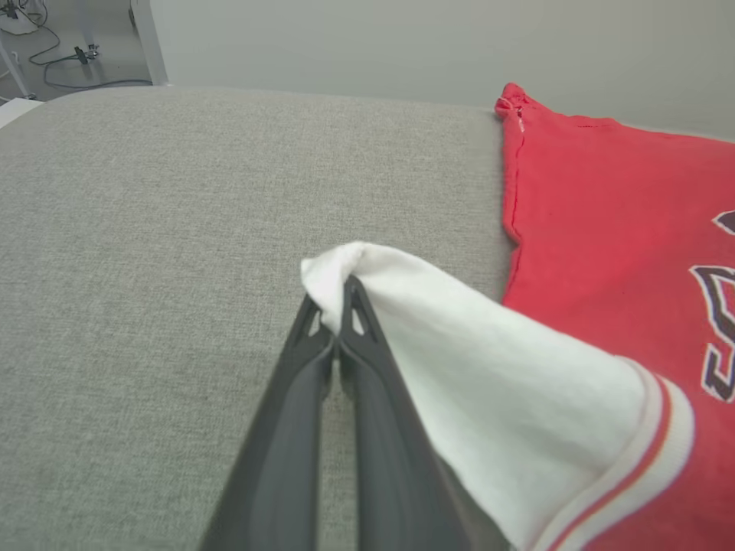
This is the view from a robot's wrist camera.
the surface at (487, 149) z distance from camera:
0.299m.
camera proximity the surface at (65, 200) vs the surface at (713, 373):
The surface at (713, 373).
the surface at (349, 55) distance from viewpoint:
0.538m.
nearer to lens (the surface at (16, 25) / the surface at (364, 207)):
The surface at (364, 207).
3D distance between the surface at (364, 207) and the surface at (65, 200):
0.191m.
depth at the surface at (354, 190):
0.243m.
